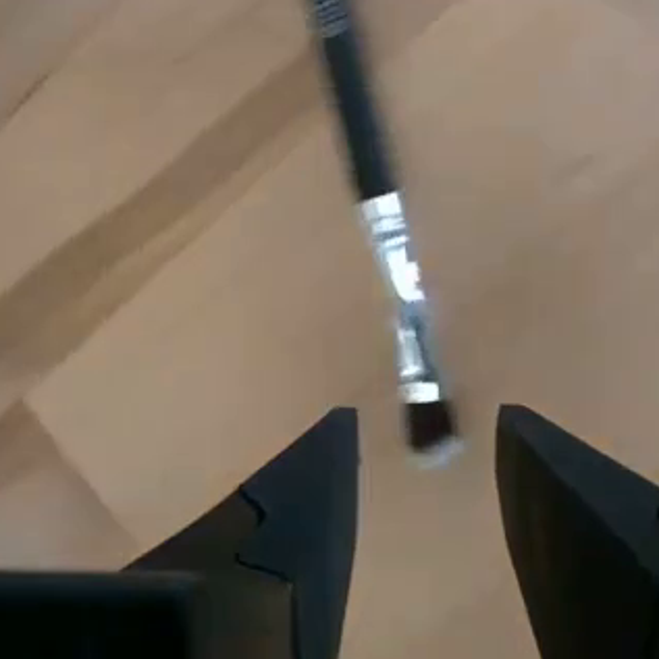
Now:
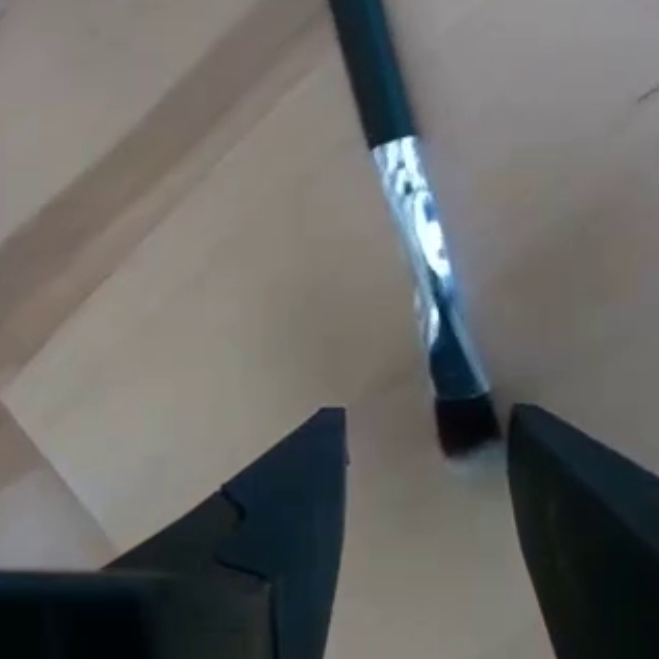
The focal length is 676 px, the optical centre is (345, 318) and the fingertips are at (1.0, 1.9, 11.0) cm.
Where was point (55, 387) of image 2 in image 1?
[77, 391]
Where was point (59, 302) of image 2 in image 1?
[82, 319]
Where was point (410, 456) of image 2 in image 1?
[383, 452]
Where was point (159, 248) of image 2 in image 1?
[173, 277]
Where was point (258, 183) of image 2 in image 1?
[259, 227]
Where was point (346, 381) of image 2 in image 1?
[330, 387]
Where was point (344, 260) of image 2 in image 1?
[329, 290]
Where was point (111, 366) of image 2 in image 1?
[128, 375]
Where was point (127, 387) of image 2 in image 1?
[142, 393]
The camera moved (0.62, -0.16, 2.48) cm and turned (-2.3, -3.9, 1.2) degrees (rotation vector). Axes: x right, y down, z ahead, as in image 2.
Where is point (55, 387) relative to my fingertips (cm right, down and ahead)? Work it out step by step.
In image 1: (77, 391)
Lens distortion: small
With the camera's turn undone = (77, 391) rotated by (2.3, 3.9, -1.2) degrees = (131, 367)
Parallax in x = 131 - 55 = 76 px
Pixels from centre = 131 - 345 = -214 px
Depth = (focal length * move right - pixels from centre * move ahead) / parallax = (676 * 0.62 - (-214) * 2.48) / 76 = (419.12 - (-530.72)) / 76 = 949.84 / 76 = 12.5 cm
Right of the camera = (x - centre x) * depth / focal length = (55 - 345) * 12.5 / 676 = -5.4 cm
Down from the camera = (y - centre y) * depth / focal length = (387 - 318) * 12.5 / 676 = 1.3 cm
From the fingertips = (right, down, depth) - fingertips = (-5.4, 1.3, 12.5) - (1.0, 1.9, 11.0) = (-6.4, -0.6, 1.5) cm
Would closing now pinch that exact spot? no
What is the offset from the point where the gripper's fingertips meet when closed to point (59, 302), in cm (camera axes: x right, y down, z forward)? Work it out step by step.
In image 1: (82, 319)
Lens distortion: small
With the camera's turn undone = (82, 319) rotated by (2.3, 3.9, -1.2) degrees = (133, 297)
Parallax in x = 133 - 59 = 74 px
Pixels from centre = 133 - 345 = -212 px
Depth = (focal length * move right - pixels from centre * move ahead) / parallax = (676 * 0.62 - (-212) * 2.48) / 74 = (419.12 - (-525.76)) / 74 = 944.88 / 74 = 12.8 cm
Right of the camera = (x - centre x) * depth / focal length = (59 - 345) * 12.8 / 676 = -5.4 cm
Down from the camera = (y - centre y) * depth / focal length = (302 - 318) * 12.8 / 676 = -0.3 cm
From the fingertips = (right, down, depth) - fingertips = (-5.4, -0.3, 12.8) - (1.0, 1.9, 11.0) = (-6.4, -2.2, 1.8) cm
Would closing now pinch that exact spot? no
